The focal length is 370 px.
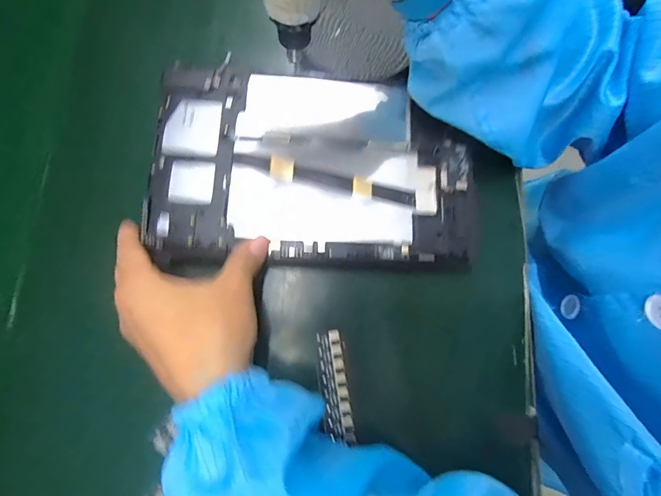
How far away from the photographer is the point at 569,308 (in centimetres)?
29.9

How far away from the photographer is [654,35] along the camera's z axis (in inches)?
9.12

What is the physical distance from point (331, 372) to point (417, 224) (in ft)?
0.42

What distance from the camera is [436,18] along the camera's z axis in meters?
0.23

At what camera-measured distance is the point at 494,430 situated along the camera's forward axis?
27.7cm

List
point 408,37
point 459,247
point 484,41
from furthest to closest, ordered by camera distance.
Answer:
point 459,247
point 408,37
point 484,41

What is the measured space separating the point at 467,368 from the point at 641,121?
0.21 meters

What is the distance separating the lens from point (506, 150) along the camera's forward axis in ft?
0.92

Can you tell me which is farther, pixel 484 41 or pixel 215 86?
pixel 215 86

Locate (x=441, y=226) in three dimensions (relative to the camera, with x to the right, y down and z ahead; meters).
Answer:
(0.084, -0.017, 0.280)

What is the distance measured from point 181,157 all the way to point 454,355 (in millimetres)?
263

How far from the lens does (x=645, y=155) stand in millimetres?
248

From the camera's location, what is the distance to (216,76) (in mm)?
291

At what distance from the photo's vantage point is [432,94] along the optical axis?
0.864 ft

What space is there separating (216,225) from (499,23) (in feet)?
0.72

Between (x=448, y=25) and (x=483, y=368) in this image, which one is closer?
(x=448, y=25)

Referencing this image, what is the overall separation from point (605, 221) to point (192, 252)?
31.2 cm

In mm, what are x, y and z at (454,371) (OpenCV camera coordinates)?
(97, 97, 289)

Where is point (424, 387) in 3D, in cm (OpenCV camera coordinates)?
(7.4, 10.9, 28.8)

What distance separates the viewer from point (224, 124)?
282 mm

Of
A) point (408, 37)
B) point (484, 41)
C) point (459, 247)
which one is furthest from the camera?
point (459, 247)

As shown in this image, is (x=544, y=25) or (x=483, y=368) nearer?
(x=544, y=25)

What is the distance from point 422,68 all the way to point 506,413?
262 millimetres
